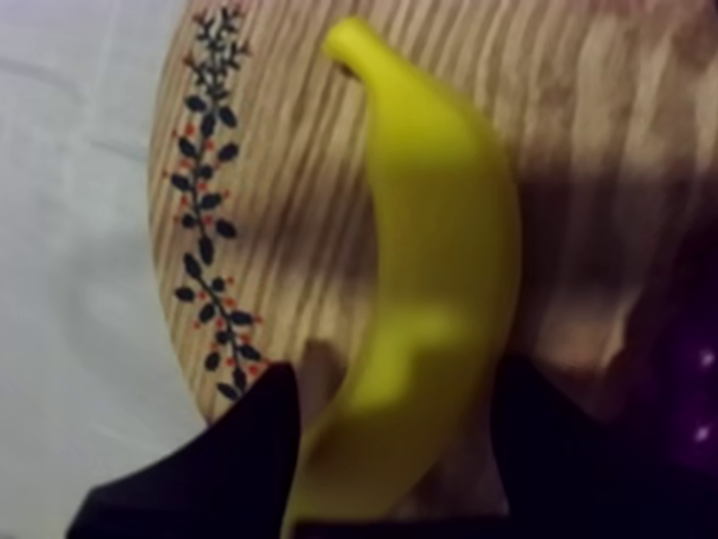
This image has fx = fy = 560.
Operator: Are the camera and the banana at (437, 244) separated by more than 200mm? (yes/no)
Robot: No
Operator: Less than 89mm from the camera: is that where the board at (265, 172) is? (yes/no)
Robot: No
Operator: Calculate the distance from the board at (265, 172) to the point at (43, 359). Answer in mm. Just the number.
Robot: 163
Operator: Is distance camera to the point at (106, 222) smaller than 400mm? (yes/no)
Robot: Yes
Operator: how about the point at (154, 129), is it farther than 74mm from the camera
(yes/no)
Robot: Yes
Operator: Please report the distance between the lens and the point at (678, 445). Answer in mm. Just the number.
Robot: 105
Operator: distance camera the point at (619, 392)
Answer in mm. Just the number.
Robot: 147
